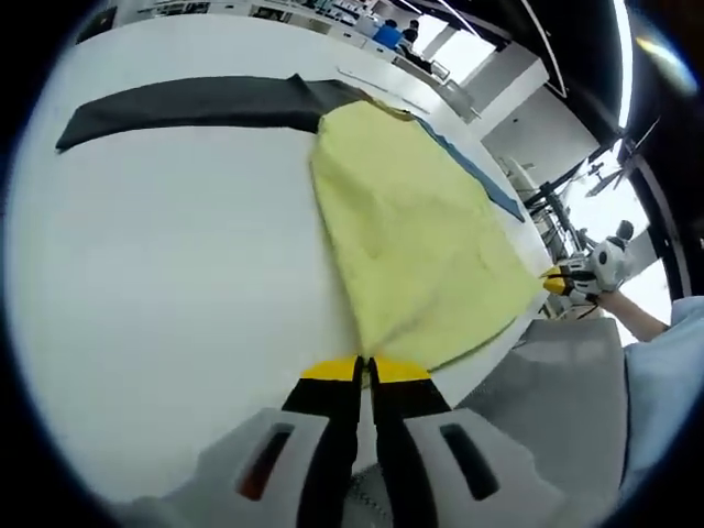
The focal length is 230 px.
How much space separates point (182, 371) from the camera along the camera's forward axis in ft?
0.249

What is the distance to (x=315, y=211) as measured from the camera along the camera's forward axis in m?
0.166

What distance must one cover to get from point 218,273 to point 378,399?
0.103m

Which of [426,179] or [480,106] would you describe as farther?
[480,106]

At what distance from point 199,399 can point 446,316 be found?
18.5 centimetres

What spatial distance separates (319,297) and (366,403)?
0.071 m

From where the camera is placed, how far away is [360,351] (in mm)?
133

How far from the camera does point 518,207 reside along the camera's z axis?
617 mm

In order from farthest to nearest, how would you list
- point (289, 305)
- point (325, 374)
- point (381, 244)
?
1. point (381, 244)
2. point (289, 305)
3. point (325, 374)

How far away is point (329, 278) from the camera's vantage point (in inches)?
5.76

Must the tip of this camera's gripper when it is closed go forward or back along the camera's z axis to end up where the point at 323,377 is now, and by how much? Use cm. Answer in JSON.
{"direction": "back", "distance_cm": 3.5}

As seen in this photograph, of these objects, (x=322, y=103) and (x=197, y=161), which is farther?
(x=322, y=103)

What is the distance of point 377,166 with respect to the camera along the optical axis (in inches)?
9.14

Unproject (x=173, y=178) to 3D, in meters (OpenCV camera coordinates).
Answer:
(-0.130, -0.054, 0.112)

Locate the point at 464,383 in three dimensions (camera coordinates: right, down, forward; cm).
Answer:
(8.8, 10.8, 16.5)

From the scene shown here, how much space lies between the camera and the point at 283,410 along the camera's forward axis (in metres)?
0.064

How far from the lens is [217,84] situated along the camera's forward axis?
17.2 centimetres

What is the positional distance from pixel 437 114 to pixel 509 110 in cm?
432.2

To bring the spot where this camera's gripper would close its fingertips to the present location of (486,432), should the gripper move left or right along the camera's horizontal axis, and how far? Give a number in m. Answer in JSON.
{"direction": "right", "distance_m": 0.039}

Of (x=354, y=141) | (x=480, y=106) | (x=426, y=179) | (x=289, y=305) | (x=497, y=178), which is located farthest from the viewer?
(x=480, y=106)

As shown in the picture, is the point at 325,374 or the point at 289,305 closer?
the point at 325,374

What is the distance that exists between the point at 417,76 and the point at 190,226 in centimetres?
306.3

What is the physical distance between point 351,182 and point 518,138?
5306 mm

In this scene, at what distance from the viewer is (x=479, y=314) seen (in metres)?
0.213

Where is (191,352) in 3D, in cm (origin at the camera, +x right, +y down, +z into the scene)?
(-8.4, 4.6, 8.3)

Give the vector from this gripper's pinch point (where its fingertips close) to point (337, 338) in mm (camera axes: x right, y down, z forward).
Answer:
(-13, -3, 6)

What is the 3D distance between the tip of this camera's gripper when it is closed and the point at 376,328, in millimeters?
21
